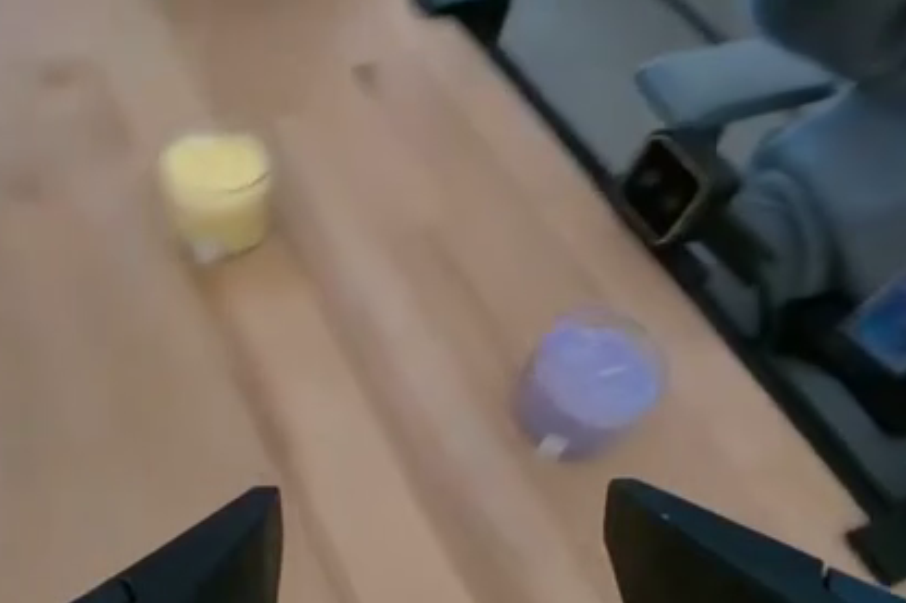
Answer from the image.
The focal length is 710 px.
[request] Does a tool sliding straight from the purple candle cup at column 591, row 377 to the yellow candle cup at column 216, row 190 move toward the image's left edge?
[reply] yes
[request] Does the right side of the frame lie nearer to the yellow candle cup at column 216, row 190 than the left side does?
[reply] no
[request] A vertical line starts at the photo's centre and slides sideways. To reach a side edge without ever crossing the purple candle cup at column 591, row 377, which way should it slide, left or right?
[reply] left
